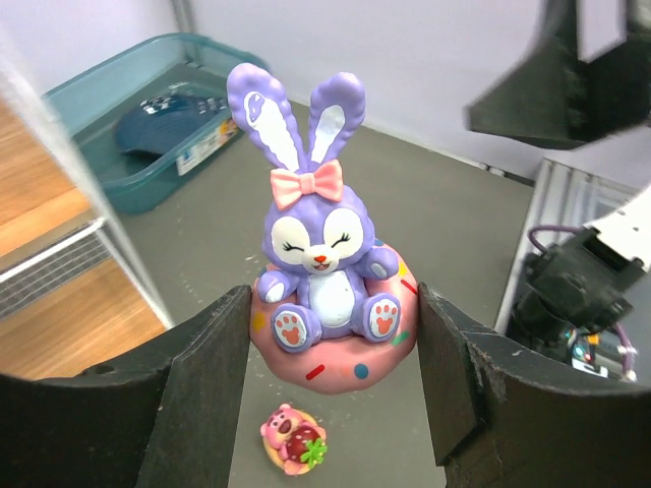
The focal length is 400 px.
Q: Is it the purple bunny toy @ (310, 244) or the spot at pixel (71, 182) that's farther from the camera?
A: That's the spot at pixel (71, 182).
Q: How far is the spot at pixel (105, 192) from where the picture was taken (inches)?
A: It's 19.2 inches away.
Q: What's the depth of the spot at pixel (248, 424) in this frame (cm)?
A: It's roughly 40.3 centimeters from the lens.
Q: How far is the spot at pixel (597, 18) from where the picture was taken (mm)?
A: About 479 millimeters from the camera.
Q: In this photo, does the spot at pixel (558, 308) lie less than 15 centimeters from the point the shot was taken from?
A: no
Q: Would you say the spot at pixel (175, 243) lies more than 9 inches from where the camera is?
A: yes
